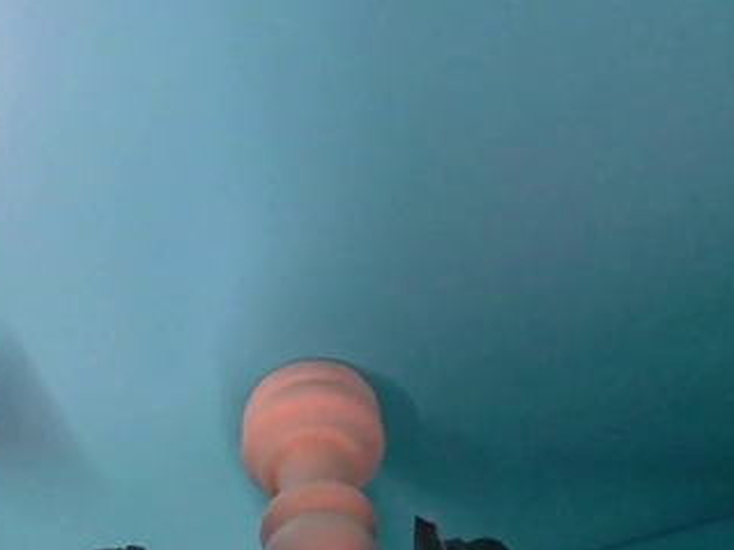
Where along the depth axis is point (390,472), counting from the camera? 12.0 cm.
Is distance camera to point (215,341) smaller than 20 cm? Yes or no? Yes.
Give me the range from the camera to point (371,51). 9.3 cm.
